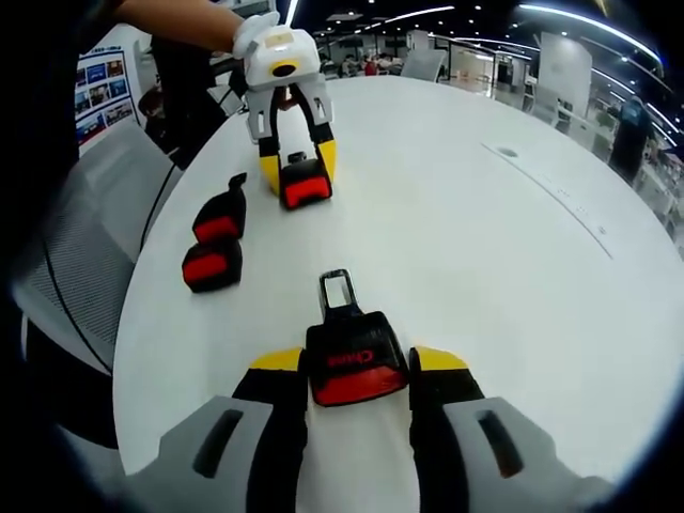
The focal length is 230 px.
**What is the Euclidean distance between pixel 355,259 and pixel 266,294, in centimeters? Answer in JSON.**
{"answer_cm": 7.6}

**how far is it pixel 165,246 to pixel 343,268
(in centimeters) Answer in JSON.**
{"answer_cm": 24.5}

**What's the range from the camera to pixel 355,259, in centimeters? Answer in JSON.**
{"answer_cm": 18.1}

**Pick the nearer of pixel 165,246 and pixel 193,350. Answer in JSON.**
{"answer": "pixel 193,350"}

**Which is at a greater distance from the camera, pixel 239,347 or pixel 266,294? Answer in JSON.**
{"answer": "pixel 266,294"}

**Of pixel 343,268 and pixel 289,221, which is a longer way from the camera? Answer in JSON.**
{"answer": "pixel 289,221"}

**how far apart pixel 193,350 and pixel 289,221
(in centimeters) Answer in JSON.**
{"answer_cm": 15.2}

